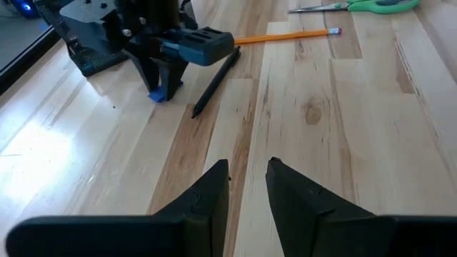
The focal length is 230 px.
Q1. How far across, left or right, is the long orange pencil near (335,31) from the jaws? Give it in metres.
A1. Approximately 0.143 metres to the right.

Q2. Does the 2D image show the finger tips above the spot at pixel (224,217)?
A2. Yes.

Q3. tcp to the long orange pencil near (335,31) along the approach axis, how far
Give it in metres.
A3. Still 0.269 metres.

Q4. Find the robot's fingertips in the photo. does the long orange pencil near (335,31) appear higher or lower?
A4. The long orange pencil near (335,31) is higher in the photo.

